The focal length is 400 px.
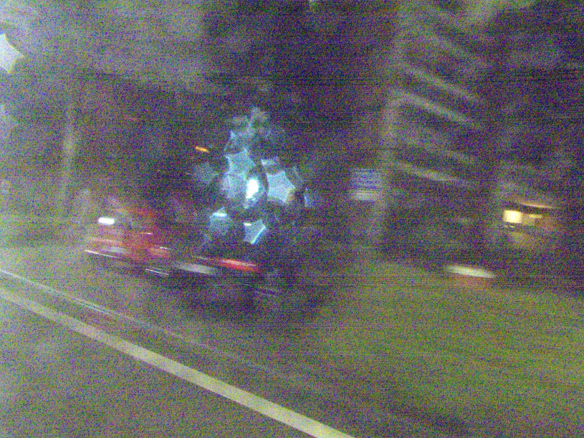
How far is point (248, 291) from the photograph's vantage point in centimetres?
614

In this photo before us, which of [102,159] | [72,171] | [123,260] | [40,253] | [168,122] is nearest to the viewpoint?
[123,260]

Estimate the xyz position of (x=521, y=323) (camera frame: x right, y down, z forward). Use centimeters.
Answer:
(264, 115, 436)

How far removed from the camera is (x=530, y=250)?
15.5 meters

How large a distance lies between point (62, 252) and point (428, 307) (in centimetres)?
1136

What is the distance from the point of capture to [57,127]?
141ft

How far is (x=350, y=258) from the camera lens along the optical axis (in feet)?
41.9

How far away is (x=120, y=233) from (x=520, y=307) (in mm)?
8232

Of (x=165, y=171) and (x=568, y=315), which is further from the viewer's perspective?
(x=165, y=171)

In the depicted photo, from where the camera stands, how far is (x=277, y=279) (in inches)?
267

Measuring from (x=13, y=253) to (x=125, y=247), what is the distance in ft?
14.1

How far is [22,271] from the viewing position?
8943 millimetres

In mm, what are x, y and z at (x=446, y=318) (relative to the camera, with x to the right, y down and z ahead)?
(1891, 1168, 4721)

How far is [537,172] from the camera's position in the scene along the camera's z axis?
1813 cm

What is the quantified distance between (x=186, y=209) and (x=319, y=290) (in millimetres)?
9830

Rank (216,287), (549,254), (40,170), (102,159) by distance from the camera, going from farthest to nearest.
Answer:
(102,159)
(40,170)
(549,254)
(216,287)

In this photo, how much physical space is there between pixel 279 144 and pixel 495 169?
390 inches

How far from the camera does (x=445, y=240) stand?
13360 millimetres

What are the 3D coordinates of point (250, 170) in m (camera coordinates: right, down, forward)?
(-1.79, -2.06, 18.06)

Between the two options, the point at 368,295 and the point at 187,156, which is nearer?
the point at 368,295

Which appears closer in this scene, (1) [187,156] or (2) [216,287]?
(2) [216,287]

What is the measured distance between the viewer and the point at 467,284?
6726mm

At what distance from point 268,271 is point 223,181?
9.69 meters
